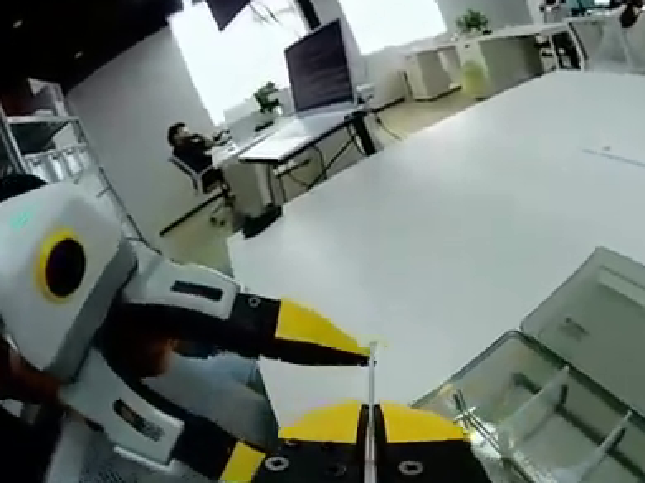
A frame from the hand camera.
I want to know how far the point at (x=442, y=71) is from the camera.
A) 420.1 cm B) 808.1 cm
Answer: A
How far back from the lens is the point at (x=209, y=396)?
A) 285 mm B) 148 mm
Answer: A
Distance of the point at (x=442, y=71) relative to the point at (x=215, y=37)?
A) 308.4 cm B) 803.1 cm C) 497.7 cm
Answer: A
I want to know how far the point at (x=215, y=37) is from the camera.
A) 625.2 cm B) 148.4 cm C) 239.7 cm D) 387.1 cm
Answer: D
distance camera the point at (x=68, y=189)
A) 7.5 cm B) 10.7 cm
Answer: B
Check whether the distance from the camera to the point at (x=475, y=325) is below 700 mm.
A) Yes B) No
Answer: A
